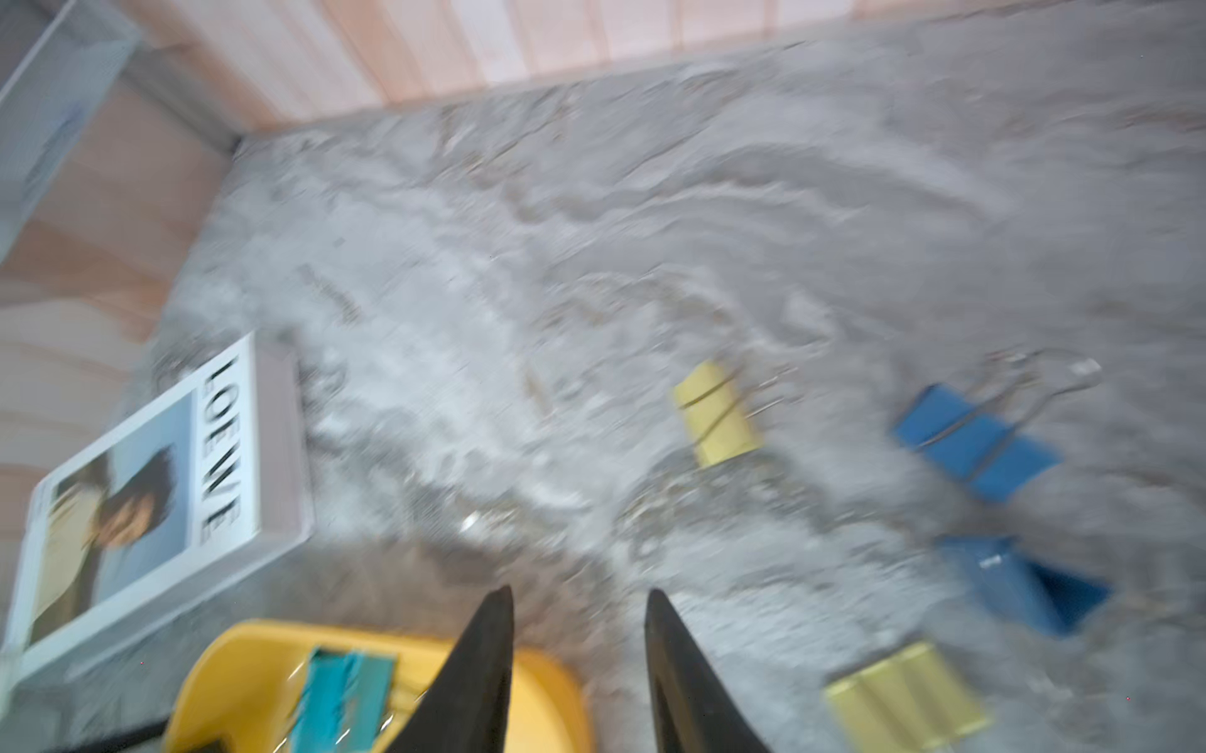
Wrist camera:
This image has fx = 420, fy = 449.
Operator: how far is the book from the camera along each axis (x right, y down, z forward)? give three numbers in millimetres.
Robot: (-316, 100, 333)
